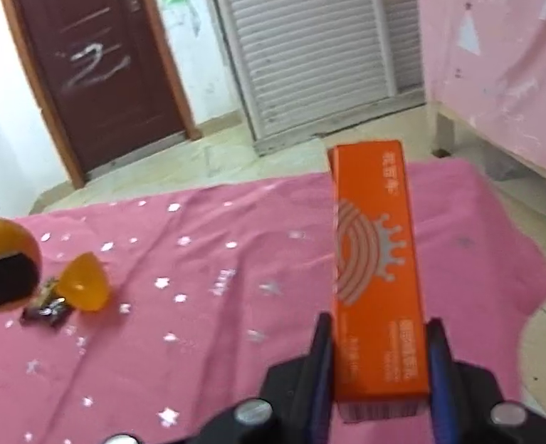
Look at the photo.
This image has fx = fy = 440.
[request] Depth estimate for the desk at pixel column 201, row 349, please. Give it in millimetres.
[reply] roughly 239 mm
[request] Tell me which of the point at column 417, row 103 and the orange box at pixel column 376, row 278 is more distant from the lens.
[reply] the point at column 417, row 103
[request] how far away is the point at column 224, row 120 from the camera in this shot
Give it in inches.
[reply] roughly 105.4 in
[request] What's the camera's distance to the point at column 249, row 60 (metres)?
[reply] roughly 1.948 m
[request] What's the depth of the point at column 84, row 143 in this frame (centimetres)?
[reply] roughly 261.3 cm
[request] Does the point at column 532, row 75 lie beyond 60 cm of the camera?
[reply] yes
